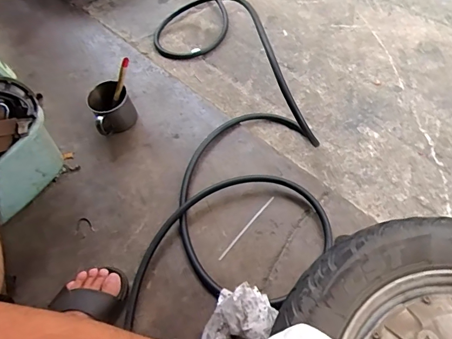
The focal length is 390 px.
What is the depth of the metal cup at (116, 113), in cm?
84.2
